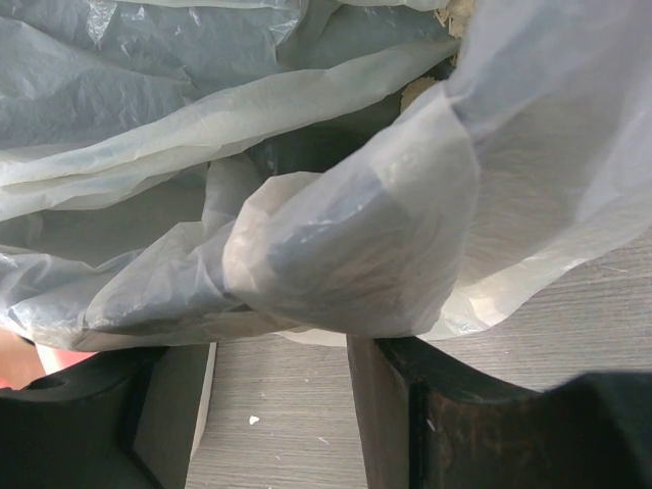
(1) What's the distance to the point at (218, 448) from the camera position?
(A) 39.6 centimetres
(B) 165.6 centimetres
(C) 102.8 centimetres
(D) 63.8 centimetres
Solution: (A) 39.6 centimetres
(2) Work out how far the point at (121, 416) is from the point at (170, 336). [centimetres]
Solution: 1.7 centimetres.
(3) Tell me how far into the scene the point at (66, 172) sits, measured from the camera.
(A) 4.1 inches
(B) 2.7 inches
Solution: (A) 4.1 inches
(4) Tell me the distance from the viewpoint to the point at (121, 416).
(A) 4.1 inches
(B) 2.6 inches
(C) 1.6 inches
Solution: (B) 2.6 inches
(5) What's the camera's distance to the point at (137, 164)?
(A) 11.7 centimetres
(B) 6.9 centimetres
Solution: (A) 11.7 centimetres
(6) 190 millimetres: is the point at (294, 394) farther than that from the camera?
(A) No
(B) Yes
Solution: (B) Yes
